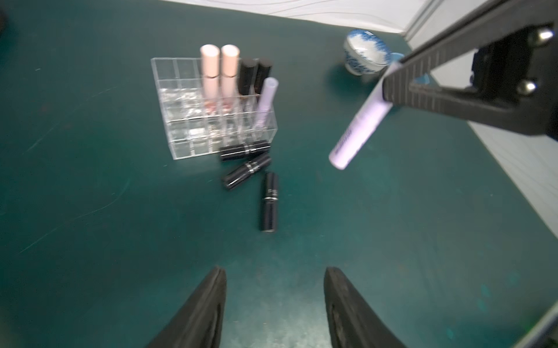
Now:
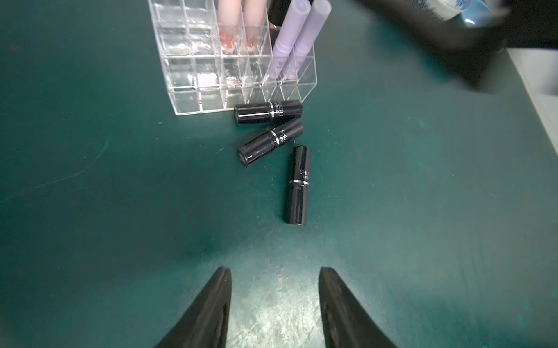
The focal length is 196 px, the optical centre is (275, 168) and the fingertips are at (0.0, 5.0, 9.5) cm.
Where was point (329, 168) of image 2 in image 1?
[295, 188]
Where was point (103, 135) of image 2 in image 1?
[124, 177]
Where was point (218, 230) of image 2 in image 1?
[209, 241]
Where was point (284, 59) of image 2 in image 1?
[252, 115]
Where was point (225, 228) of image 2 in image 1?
[214, 239]
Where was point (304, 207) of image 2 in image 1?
[274, 216]
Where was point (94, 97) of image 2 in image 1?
[118, 152]
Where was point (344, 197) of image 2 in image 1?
[309, 209]
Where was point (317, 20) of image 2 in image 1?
[269, 90]
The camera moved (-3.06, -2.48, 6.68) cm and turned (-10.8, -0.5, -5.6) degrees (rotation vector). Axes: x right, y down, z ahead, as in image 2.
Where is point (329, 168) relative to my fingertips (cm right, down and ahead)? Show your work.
In image 1: (295, 188)
Lens distortion: small
Without the rotation = (295, 188) rotated by (10.8, 0.5, 5.6) degrees = (296, 153)
Disparity in x = 296 − 329 = -33 px
Pixels from centre = 296 − 275 = 21 px
Depth = (focal length × move right − pixels from centre × move ahead) ÷ disparity = (196 × (-3.06) − 21 × 6.68) ÷ (-33) = (-599.76 − 140.28) ÷ (-33) = -740.04 ÷ (-33) = 22.4 cm
Right of the camera = (x − centre x) × depth ÷ focal length = (329 − 275) × 22.4 ÷ 196 = 6.2 cm
Down from the camera = (y − centre y) × depth ÷ focal length = (168 − 168) × 22.4 ÷ 196 = 0.0 cm
From the fingertips = (right, down, depth) − fingertips = (6.2, 0.0, 22.4) − (0.0, 5.0, 9.5) = (6.2, -5.0, 12.9) cm
Between the fingers? no
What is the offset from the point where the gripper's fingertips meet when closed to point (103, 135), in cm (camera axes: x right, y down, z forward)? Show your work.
In image 1: (124, 177)
Lens distortion: small
Without the rotation = (124, 177) rotated by (10.8, 0.5, 5.6) degrees = (126, 125)
Disparity in x = 126 − 103 = 23 px
Pixels from centre = 126 − 275 = -149 px
Depth = (focal length × move right − pixels from centre × move ahead) ÷ disparity = (196 × (-3.06) − (-149) × 6.68) ÷ 23 = (-599.76 − (-995.32)) ÷ 23 = 395.56 ÷ 23 = 17.2 cm
Right of the camera ≈ -15.2 cm
Down from the camera ≈ -2.7 cm
From the fingertips = (right, down, depth) − fingertips = (-15.2, -2.7, 17.2) − (0.0, 5.0, 9.5) = (-15.2, -7.7, 7.7) cm
Between the fingers? no
